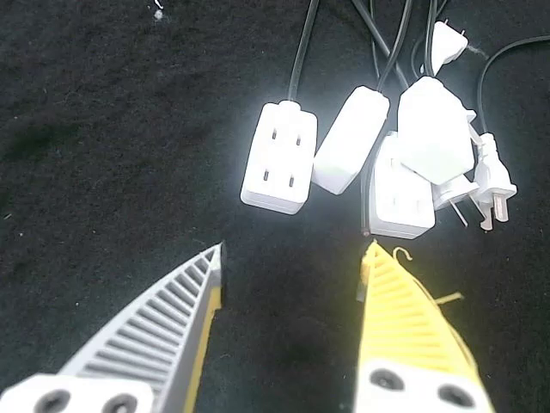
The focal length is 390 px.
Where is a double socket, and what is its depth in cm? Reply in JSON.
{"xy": [277, 157], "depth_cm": 17.8}
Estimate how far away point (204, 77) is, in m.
0.21
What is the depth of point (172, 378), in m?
0.08
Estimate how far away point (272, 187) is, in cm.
17.3
